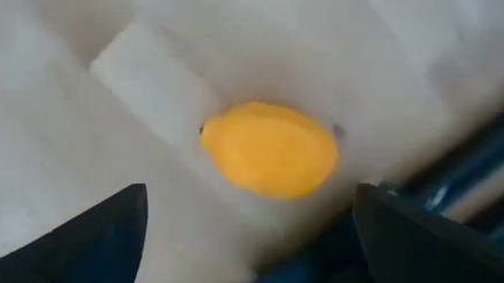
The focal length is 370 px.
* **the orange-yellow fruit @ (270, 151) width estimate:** 4.6 cm
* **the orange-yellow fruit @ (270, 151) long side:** 7.2 cm
